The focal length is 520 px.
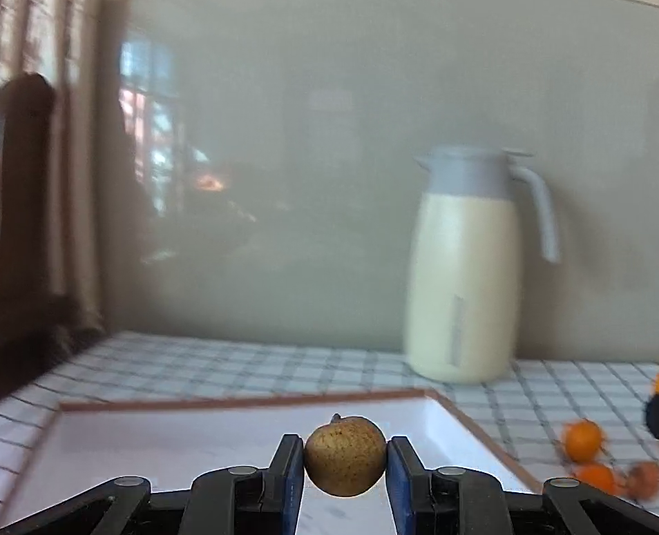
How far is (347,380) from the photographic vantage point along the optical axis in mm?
588

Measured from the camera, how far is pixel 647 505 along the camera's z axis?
31.6 centimetres

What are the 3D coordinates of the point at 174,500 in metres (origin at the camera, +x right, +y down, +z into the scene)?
(-0.031, 0.044, 0.090)

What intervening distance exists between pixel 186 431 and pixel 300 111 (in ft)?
1.553

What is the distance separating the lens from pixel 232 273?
75.3 cm

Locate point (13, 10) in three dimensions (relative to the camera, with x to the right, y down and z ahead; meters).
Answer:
(-0.517, -0.440, 0.658)

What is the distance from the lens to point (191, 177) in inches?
29.29

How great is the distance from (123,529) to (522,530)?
7.3cm

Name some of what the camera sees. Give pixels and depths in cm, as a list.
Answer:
- cream jug (463, 269): 55.9 cm
- small brown fruit (346, 456): 12.4 cm
- white tray (221, 434): 41.0 cm

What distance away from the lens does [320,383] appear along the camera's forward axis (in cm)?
58.0

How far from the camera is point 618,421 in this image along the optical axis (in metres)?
0.468

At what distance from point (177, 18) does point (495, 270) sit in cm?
59.5

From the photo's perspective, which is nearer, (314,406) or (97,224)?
(314,406)

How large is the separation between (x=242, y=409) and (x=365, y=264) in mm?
352

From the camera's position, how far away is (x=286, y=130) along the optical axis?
2.342ft

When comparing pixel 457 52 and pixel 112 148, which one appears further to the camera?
pixel 112 148

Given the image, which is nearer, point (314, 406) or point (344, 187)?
point (314, 406)

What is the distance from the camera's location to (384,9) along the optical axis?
66.9cm
